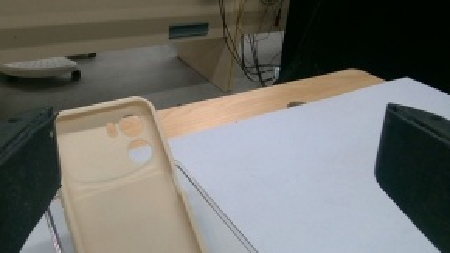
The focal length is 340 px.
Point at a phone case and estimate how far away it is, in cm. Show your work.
Position in the image: (138, 246)
Edges: (65, 215), (178, 186)
Span in pixels = sqrt((178 - 65)**2 + (215 - 186)**2) = 117 px
Actual span ~ 7.9 cm
Depth = focal length * actual span / span in pixels = 340 * 7.9 / 117 = 23.0 cm
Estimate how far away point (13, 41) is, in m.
1.255
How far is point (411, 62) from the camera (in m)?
1.304
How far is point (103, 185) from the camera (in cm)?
23.0
